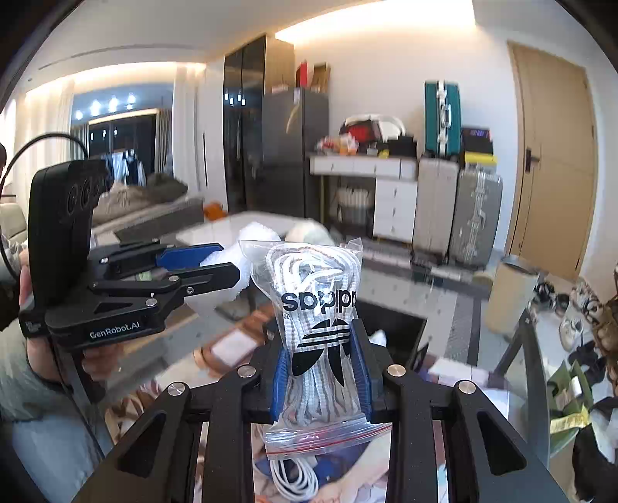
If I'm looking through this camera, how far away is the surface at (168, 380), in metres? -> Roughly 0.254 metres from the viewpoint.
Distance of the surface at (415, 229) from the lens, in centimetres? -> Depth: 169.0 centimetres.
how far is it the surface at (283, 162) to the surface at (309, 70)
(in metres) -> They're about 1.187 metres apart.
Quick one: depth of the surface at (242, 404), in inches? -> I'd estimate 2.4 inches.
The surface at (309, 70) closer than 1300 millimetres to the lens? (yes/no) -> no
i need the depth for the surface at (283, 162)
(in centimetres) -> Somewhere near 207.4 centimetres.
